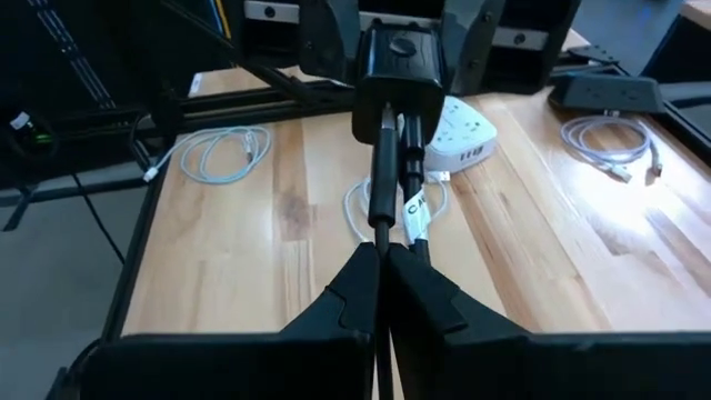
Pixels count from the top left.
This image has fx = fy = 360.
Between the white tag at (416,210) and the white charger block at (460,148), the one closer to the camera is the white tag.
